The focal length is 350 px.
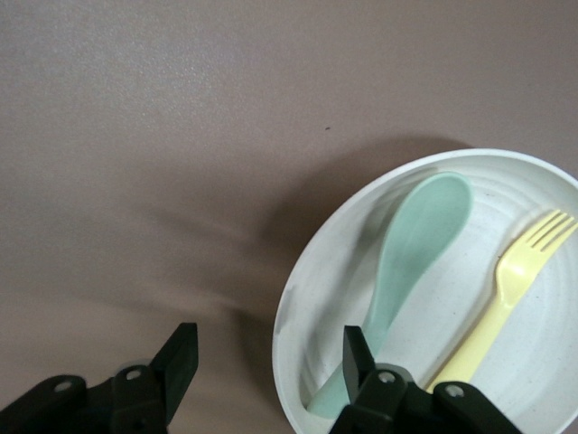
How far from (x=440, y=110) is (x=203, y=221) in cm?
13.7

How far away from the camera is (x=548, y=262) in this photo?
0.207 meters

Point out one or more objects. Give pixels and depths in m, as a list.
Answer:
- plate [307,308]: 0.189 m

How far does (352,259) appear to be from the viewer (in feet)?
0.626

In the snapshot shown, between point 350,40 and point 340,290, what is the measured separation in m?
0.129

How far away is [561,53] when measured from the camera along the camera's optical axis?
0.188 m

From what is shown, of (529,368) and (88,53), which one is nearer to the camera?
(88,53)

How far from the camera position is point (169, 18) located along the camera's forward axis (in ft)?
0.514

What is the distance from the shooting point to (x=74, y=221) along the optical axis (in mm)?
169

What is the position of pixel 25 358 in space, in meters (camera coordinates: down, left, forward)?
(0.071, 0.138, 0.180)

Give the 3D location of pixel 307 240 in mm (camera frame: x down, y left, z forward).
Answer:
(10, -8, 190)

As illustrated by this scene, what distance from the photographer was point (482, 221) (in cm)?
19.9

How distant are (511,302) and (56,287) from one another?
9.85 inches

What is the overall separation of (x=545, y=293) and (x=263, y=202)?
182mm

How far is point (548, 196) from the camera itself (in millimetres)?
191

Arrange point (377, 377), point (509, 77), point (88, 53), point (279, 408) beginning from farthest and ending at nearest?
point (279, 408) → point (509, 77) → point (88, 53) → point (377, 377)

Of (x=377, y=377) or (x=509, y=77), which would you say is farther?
(x=509, y=77)

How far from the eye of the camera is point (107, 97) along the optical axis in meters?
0.160
